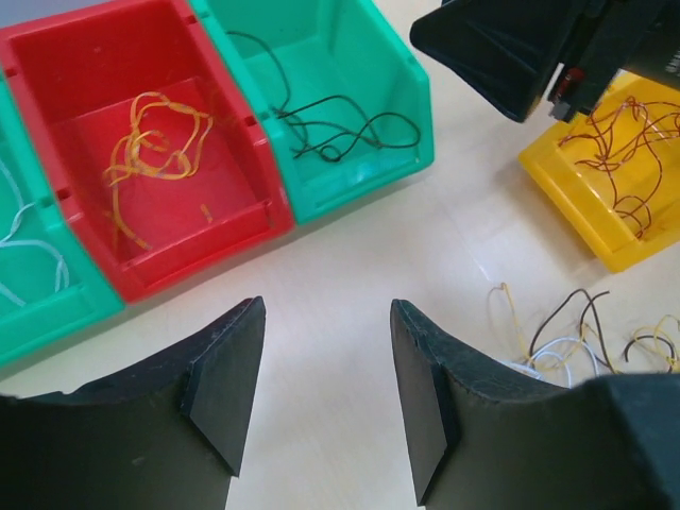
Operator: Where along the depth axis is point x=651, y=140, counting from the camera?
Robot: Around 378 millimeters.
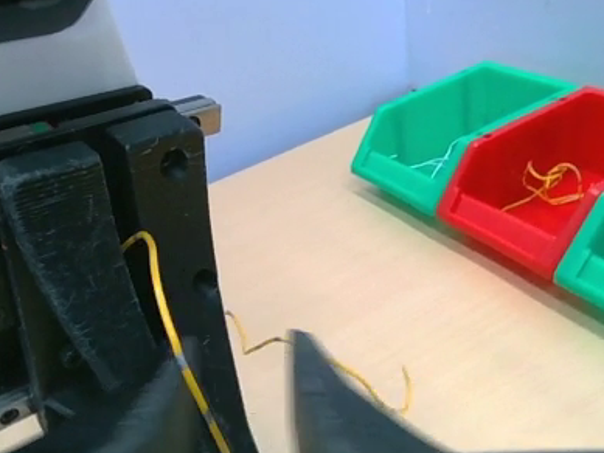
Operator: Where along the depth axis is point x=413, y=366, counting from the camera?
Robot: Around 425 millimeters.
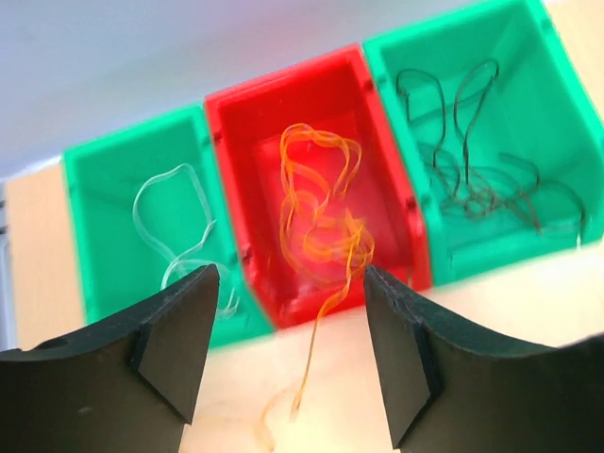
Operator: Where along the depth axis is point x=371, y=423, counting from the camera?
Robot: Around 288 millimeters.
